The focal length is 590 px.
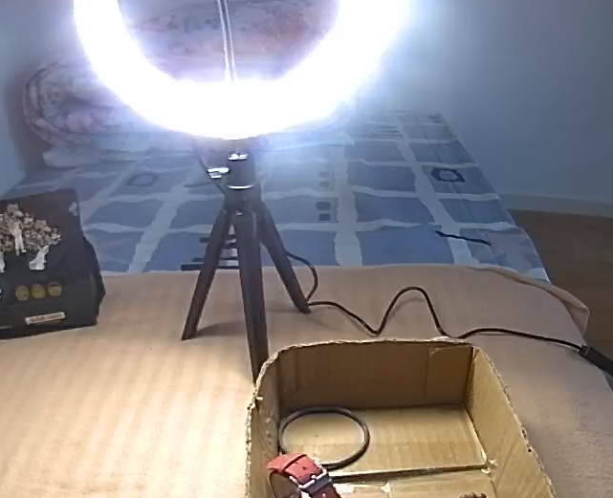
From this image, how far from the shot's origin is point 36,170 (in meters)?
1.287

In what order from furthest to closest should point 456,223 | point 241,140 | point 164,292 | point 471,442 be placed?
1. point 456,223
2. point 164,292
3. point 241,140
4. point 471,442

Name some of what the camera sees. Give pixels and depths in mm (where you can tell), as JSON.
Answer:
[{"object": "black ring cord", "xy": [324, 434]}, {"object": "shallow cardboard box", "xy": [514, 439], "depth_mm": 363}, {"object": "small tripod", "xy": [251, 284], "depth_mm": 517}, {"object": "red-strapped watch", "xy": [309, 490], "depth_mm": 326}]

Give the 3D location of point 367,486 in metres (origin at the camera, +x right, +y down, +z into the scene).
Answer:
(0.043, 0.167, 0.390)

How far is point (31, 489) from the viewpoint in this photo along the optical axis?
0.401 m

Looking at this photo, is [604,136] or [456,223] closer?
[456,223]

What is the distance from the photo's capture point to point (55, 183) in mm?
1193

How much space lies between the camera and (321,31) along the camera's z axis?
432 millimetres

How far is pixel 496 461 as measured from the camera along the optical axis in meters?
0.384

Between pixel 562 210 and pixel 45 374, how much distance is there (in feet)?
5.569

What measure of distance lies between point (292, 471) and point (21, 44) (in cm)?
129.7

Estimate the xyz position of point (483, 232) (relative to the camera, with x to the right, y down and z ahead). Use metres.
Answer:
(0.259, -0.030, 0.847)

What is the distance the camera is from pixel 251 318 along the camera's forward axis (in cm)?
51.9

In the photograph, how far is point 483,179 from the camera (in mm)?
1099

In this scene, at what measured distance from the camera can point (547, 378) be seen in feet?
1.677

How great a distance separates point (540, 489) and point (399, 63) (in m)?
1.531

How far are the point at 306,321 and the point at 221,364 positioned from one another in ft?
0.356

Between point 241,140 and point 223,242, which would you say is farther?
point 223,242
